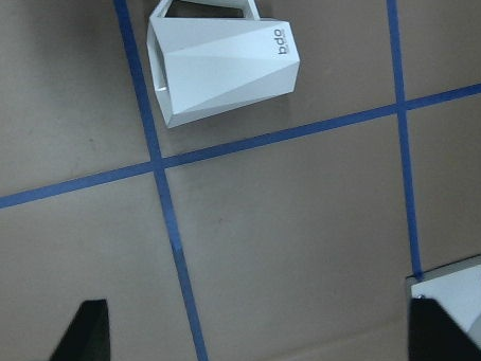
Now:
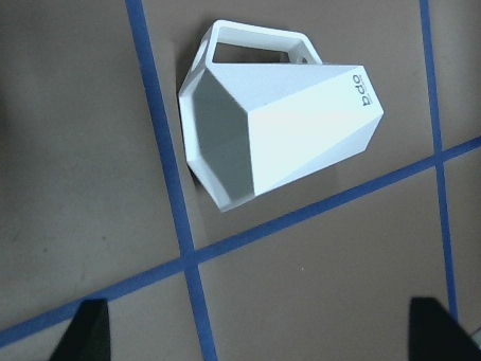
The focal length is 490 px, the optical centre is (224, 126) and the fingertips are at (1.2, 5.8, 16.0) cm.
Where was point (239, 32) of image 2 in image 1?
out of view
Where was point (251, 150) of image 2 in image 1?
[168, 83]
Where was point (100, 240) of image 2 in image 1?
[88, 141]
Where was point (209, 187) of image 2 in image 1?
[162, 110]
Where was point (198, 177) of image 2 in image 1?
[158, 102]
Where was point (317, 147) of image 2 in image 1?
[229, 85]
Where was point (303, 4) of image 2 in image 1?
out of view
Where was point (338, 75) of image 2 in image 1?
[261, 29]
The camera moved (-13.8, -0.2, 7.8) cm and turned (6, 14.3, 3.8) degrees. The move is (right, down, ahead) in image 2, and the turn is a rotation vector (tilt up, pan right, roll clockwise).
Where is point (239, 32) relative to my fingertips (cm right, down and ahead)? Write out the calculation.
Match in image 1: out of view, so can't triangulate
Depth by eye ≈ 30.7 cm
Right of the camera = (x − centre x) × depth / focal length = (239 − 224) × 30.7 / 490 = 0.9 cm
Down from the camera = (y − centre y) × depth / focal length = (32 − 126) × 30.7 / 490 = -5.9 cm
Offset = (right, down, depth) − fingertips = (0.9, -5.9, 30.7) − (1.2, 5.8, 16.0) = (-0.3, -11.7, 14.7) cm
If I closed now, would that point be between the fingertips? no
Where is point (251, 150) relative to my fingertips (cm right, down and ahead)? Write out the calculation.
Match in image 1: (168, 83)
Lens distortion: small
Corrected for the turn = (168, 83) rotated by (-6, -14.3, -3.8) degrees = (37, 142)
Parallax in x = 37 − 251 = -214 px
Pixels from centre = 37 − 224 = -187 px
Depth = (focal length × move right − pixels from centre × move ahead) / parallax = (490 × (-13.8) − (-187) × 7.8) / (-214) = (-6762 − (-1458.6)) / (-214) = -5303.4 / (-214) = 24.8 cm
Right of the camera = (x − centre x) × depth / focal length = (251 − 224) × 24.8 / 490 = 1.4 cm
Down from the camera = (y − centre y) × depth / focal length = (150 − 126) × 24.8 / 490 = 1.2 cm
Offset = (right, down, depth) − fingertips = (1.4, 1.2, 24.8) − (1.2, 5.8, 16.0) = (0.2, -4.6, 8.8) cm
If I closed now, would that point be between the fingertips? no
